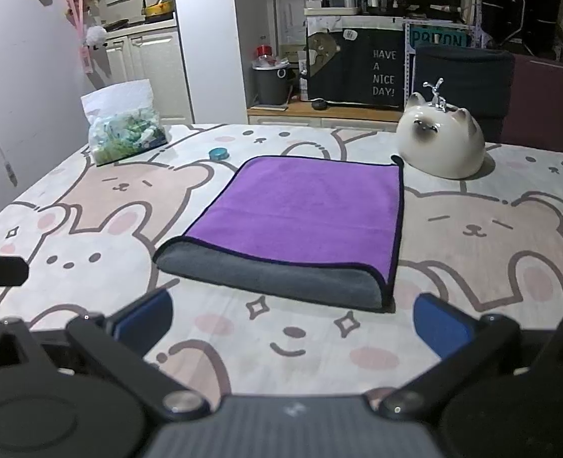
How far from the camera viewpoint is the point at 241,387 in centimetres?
33.7

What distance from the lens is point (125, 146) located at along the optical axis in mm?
767

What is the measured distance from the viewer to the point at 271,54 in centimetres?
236.3

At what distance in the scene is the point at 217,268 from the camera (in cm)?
45.9

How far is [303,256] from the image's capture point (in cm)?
47.7

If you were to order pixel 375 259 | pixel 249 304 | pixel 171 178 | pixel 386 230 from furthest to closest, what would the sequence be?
pixel 171 178 → pixel 386 230 → pixel 375 259 → pixel 249 304

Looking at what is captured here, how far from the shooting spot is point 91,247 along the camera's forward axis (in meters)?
0.534

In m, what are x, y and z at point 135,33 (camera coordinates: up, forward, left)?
(1.395, 2.300, 1.078)

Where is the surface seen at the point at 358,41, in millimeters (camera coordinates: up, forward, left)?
(1122, 2012, -460)

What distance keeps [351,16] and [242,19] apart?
70.0 centimetres

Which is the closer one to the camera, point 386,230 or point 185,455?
point 185,455

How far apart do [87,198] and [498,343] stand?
0.728m

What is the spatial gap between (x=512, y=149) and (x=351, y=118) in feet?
5.374

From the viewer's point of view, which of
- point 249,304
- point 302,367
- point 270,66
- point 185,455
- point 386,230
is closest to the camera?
point 185,455

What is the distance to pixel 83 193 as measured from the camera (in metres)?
0.675

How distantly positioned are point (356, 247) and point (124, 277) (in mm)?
315

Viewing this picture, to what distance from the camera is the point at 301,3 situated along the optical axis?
2.293 metres

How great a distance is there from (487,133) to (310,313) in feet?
4.010

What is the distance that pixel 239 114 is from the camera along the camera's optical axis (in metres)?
2.466

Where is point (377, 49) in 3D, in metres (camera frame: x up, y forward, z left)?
(1.066, 1.996, -0.572)

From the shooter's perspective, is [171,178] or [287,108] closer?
[171,178]

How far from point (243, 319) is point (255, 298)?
0.035 meters

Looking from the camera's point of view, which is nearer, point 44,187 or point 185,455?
point 185,455
